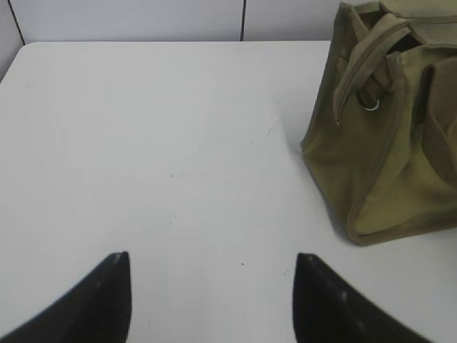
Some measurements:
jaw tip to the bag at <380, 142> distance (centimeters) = 28.2
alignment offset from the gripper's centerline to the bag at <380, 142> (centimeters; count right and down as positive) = (15.3, 2.4)
